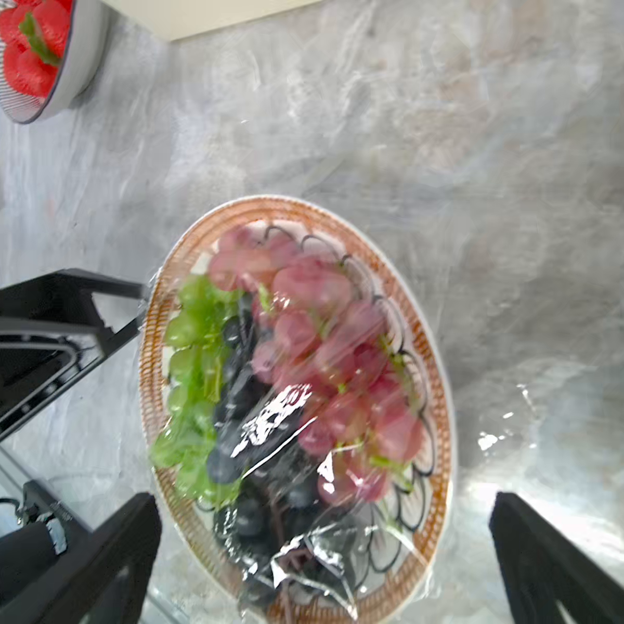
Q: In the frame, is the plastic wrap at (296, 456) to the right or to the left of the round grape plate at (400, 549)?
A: left
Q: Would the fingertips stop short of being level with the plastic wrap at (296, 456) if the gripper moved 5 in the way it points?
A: no
